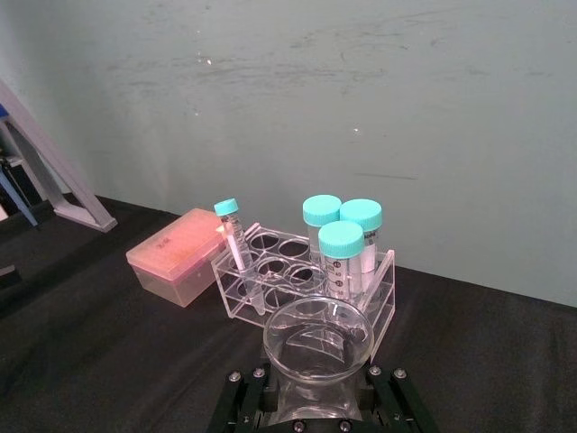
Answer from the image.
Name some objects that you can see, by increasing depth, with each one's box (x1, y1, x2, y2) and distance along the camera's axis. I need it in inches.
clear plastic tube rack: [212, 223, 395, 357], 13.8 in
pink lidded plastic box: [126, 208, 226, 307], 15.3 in

